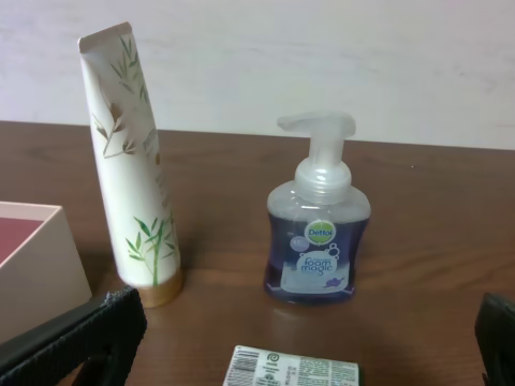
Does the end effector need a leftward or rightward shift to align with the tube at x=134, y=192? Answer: Going by the photo, left.
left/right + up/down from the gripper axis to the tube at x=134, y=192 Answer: Move 11.6cm left and 2.7cm down.
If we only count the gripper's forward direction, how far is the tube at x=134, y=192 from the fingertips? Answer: Around 14.0cm forward.
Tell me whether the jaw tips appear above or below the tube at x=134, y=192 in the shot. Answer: The jaw tips appear below the tube at x=134, y=192 in the shot.
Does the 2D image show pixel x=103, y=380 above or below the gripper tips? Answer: Pixel x=103, y=380 appears below the gripper tips in the 2D image.
